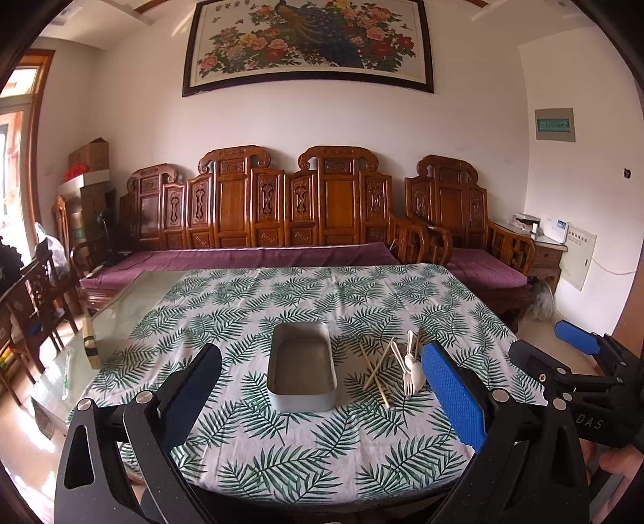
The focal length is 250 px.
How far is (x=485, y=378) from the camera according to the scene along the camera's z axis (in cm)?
42.8

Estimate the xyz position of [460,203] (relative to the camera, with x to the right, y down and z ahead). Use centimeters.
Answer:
(101.5, -51.7, 155.8)

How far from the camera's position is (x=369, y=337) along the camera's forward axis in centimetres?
59.2

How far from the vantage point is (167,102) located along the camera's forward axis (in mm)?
1263

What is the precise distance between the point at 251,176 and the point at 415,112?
122.8 centimetres

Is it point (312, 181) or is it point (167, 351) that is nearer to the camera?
point (167, 351)

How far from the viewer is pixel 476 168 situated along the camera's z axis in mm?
1521

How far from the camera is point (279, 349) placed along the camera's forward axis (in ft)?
1.786

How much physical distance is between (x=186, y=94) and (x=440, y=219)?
2.068 metres

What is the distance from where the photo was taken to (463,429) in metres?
0.067

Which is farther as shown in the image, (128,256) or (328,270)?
(128,256)

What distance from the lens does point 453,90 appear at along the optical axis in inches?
50.68

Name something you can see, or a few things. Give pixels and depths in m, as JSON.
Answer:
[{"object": "leaf-print tablecloth", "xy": [282, 456], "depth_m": 0.310}, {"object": "metal tin", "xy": [302, 367], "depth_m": 0.499}]

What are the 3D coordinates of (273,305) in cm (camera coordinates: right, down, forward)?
(-14.4, 9.2, 72.6)

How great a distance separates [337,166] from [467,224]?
103.2 cm

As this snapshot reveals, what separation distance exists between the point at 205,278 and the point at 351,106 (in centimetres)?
140.3

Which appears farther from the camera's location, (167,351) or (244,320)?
(244,320)

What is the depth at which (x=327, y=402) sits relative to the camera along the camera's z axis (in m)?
0.385
